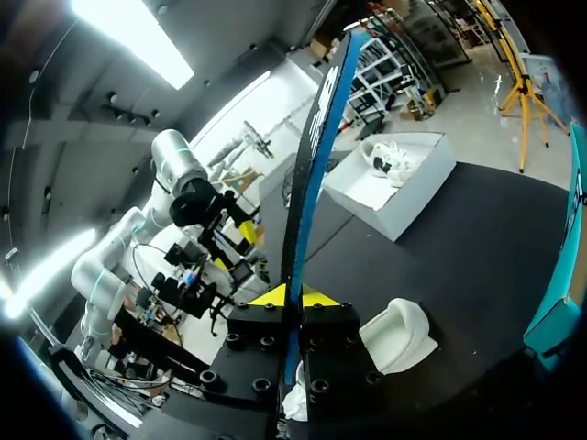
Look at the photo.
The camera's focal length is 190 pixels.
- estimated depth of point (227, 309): 2422 mm.
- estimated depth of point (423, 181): 364 mm.
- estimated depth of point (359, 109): 3224 mm.
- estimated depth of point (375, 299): 336 mm.
